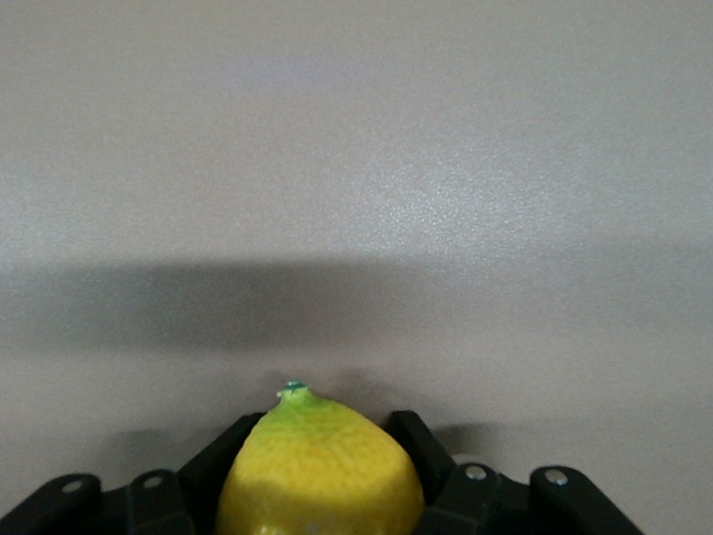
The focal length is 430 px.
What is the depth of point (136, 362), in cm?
14.6
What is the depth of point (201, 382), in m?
0.146
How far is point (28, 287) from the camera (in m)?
0.145
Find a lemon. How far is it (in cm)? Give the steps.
Location: (318, 470)
Edge pixels: (236, 458), (409, 458)
Span in pixels = 409 - 236 = 173 px
Real span ≈ 4.8 cm
Distance from the camera = focal length × real span / span in pixels = 430 × 4.8 / 173 = 11.9 cm
